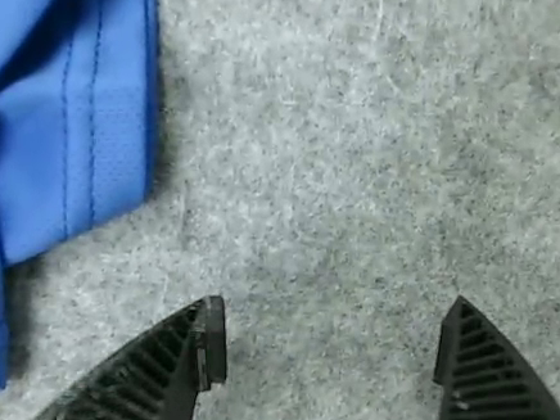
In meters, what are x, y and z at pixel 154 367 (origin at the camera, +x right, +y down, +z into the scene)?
(-0.023, 0.028, 0.104)

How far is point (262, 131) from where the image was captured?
0.483 ft

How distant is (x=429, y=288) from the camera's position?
0.155 metres

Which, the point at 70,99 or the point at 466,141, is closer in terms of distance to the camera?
the point at 70,99

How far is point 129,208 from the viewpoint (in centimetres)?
12.5

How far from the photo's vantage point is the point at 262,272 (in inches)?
5.80

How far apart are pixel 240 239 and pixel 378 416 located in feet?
0.193

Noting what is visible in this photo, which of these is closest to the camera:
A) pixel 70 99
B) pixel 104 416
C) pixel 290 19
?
pixel 104 416

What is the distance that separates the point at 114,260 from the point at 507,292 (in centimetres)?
10.2

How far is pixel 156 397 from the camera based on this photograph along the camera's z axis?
3.83 inches

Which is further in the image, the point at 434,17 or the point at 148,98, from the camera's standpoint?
the point at 434,17

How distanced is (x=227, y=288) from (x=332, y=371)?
3.5 cm

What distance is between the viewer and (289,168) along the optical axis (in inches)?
5.84

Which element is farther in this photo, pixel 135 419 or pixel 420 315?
pixel 420 315

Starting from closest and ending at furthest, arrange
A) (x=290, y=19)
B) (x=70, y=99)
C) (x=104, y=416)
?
(x=104, y=416), (x=70, y=99), (x=290, y=19)

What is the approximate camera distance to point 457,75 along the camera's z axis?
6.09 inches

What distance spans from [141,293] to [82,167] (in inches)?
1.52

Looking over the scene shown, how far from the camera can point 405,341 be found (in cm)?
15.4

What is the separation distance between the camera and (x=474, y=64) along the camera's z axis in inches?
6.12

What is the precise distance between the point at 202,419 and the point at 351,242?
0.058 metres

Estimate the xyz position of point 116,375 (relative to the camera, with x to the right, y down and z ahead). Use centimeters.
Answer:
(-2.9, 2.9, 10.0)

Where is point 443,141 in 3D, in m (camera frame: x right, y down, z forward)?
(0.042, -0.018, 0.154)
